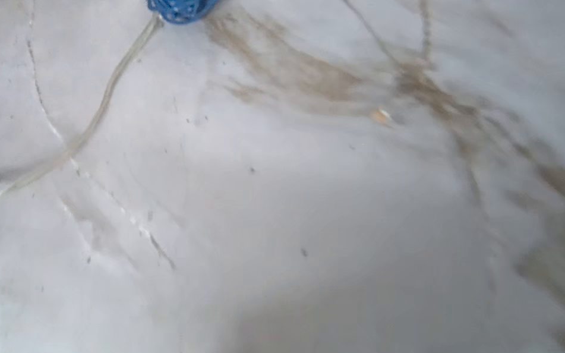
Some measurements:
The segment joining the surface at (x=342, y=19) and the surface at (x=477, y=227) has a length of 7 centimetres.
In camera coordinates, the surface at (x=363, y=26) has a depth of 14 centimetres.
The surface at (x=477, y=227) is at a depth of 13 centimetres.
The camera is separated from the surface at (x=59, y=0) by 14 centimetres.
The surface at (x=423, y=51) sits 14 centimetres from the camera.
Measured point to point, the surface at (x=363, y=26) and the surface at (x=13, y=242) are 13 centimetres apart.
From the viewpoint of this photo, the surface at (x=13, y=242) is 12 centimetres away.
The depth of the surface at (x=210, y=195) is 13 centimetres.
